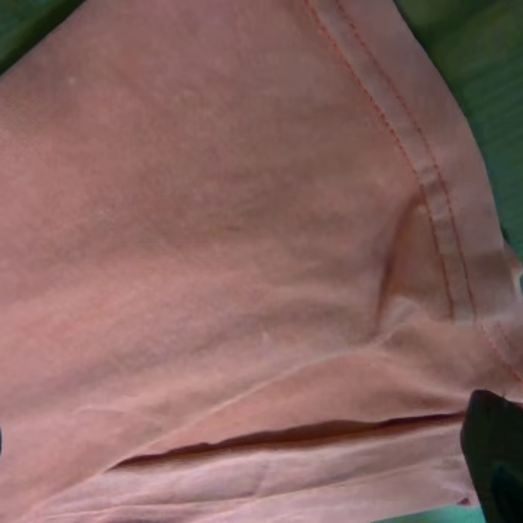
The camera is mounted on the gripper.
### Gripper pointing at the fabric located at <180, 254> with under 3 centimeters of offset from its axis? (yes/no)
Yes

